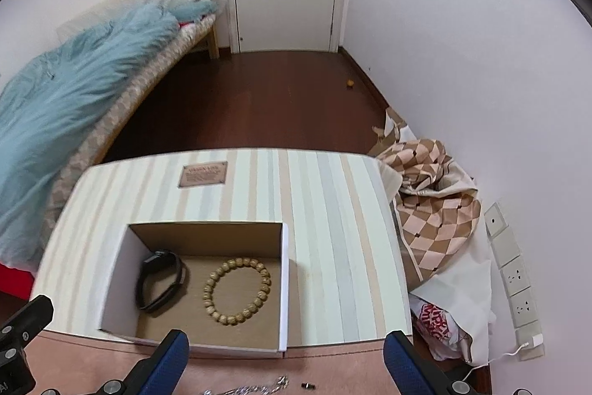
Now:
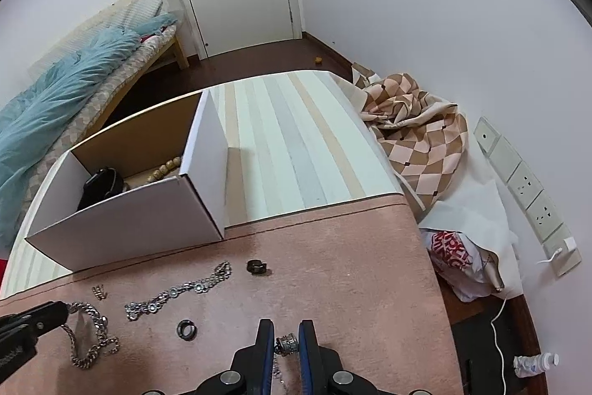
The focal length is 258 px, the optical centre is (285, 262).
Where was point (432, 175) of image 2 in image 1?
[437, 254]
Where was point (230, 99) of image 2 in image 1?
[284, 179]
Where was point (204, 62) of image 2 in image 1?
[235, 56]
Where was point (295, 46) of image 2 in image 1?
[329, 62]
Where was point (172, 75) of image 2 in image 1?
[200, 63]
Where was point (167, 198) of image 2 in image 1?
[262, 353]
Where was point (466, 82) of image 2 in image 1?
[492, 164]
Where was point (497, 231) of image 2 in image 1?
[478, 316]
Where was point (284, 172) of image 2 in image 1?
[332, 303]
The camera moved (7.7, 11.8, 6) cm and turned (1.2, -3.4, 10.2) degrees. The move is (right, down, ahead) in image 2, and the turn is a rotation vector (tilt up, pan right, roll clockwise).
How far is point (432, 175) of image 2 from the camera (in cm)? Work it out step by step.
Match in image 1: (437, 254)
Lens distortion: too large to triangulate
Depth by eye ≈ 50.1 cm
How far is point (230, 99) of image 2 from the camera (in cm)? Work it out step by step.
Match in image 1: (284, 179)
Lens distortion: too large to triangulate
Depth by eye ≈ 30.0 cm
